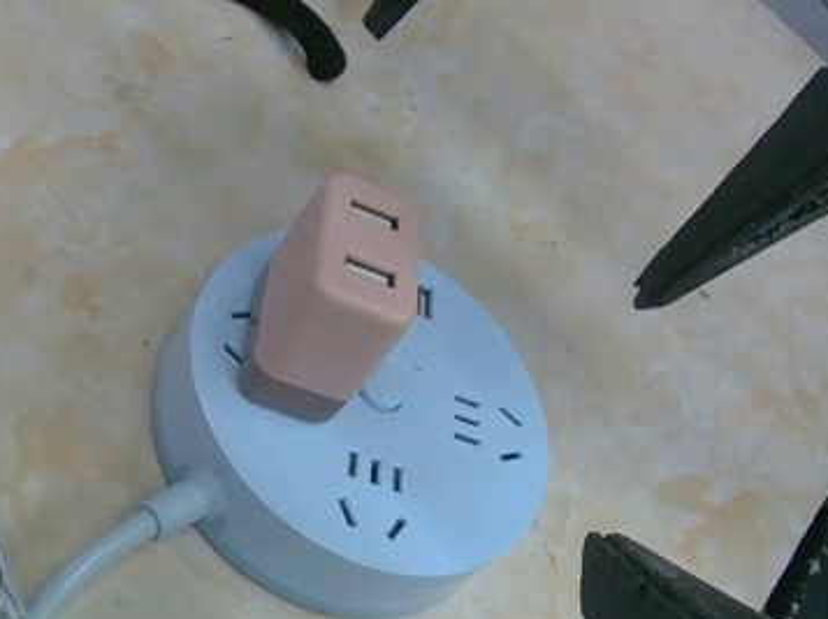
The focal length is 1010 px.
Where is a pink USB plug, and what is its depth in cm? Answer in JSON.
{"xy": [339, 281], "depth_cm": 21.4}
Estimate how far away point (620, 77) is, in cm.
47.5
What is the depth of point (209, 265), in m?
0.304
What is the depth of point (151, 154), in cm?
31.7
